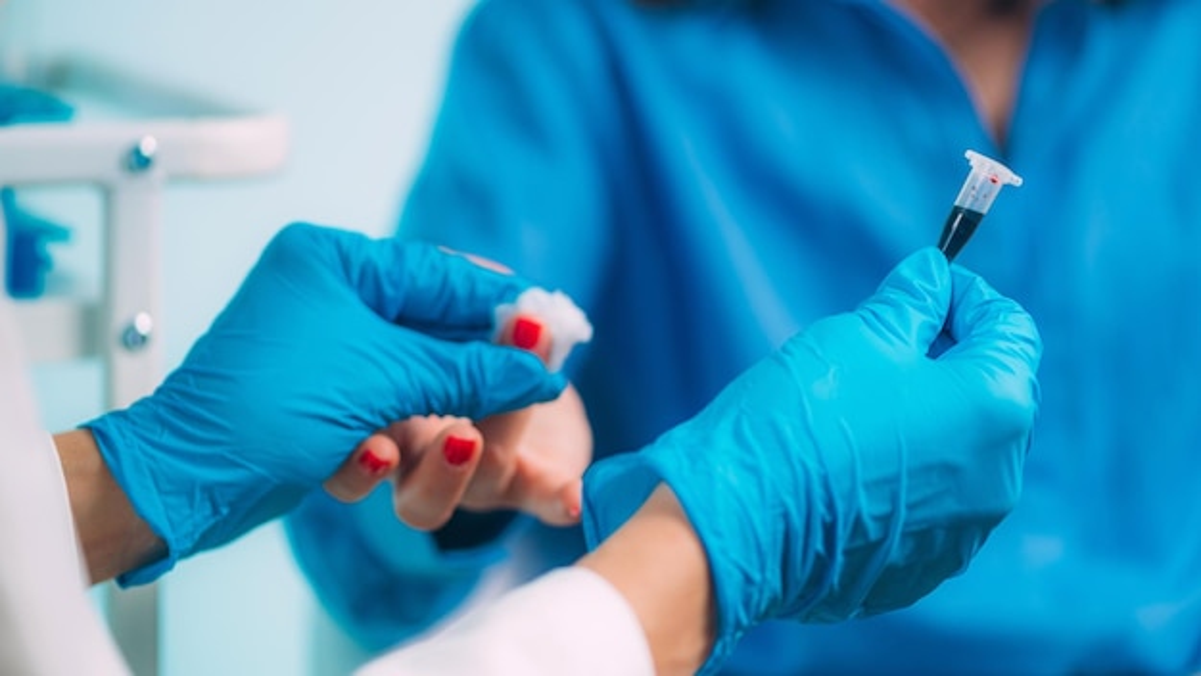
Operator: Now find how far the blue nitrile glove at (309, 383) is from the blood collection tube at (973, 200). Use centimetres. Round it. Answer in a sentence.
Robot: The distance separating the blood collection tube at (973, 200) and the blue nitrile glove at (309, 383) is roughly 23 cm.
Operator: How far does pixel (171, 521) sit from pixel (526, 338)? Use centimetres. Round it. Tell me briefly.
Robot: Between pixel (526, 338) and pixel (171, 521), the distance is 14 cm.
Operator: Let me know the depth of pixel (693, 150). Use centimetres. Round it. Tell me briefly.
Robot: The camera is separated from pixel (693, 150) by 96 cm.
Operator: Of pixel (616, 254) and the blood collection tube, which is a longer way from the camera? Answer in a sentence.
Robot: Of the pair pixel (616, 254) and the blood collection tube, the one farther out is pixel (616, 254).
Operator: Let me know the depth of the blue nitrile glove at (309, 383). Use centimetres. Round it. Answer in a sentence.
Robot: The distance between the lens and the blue nitrile glove at (309, 383) is 78 cm.
Operator: Estimate depth: pixel (171, 521). Use centimetres. Round it. Answer in a sentence.
Robot: By my estimate, pixel (171, 521) is 78 cm from the camera.
Operator: distance from camera to pixel (526, 338)? Use centimetres. Round it. Tell me briefly.
Robot: From the lens, pixel (526, 338) is about 82 cm away.
